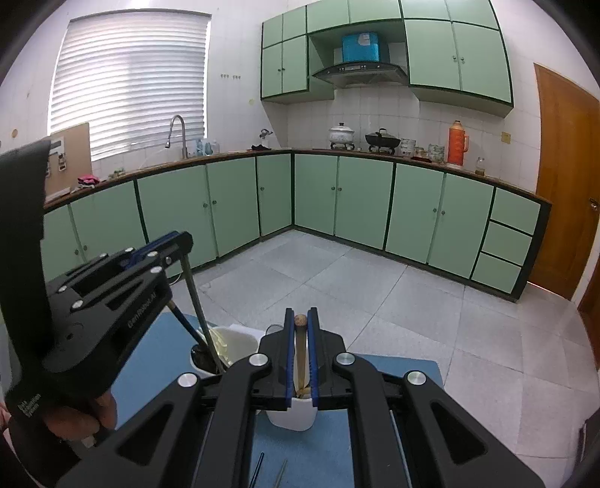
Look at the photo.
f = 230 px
Tell me how far into the scene pixel x=124, y=150 sits, measured from the camera. Use cm. Leave out the unit.

122

Please compare pixel x=440, y=139 and pixel x=155, y=112 and say which is nearer to the camera.

pixel x=155, y=112

Pixel x=273, y=215 is how far from the camera? Use cm. Leave out the unit.

200

dist pixel x=155, y=112 to pixel x=124, y=150? Use cm. Leave out the unit.

39

How far away does pixel x=338, y=140 sit from the point where this was shot? Use cm. Leave out the unit.

182

Distance between pixel x=273, y=215 and pixel x=283, y=176 please
Use cm. Leave out the unit.

36

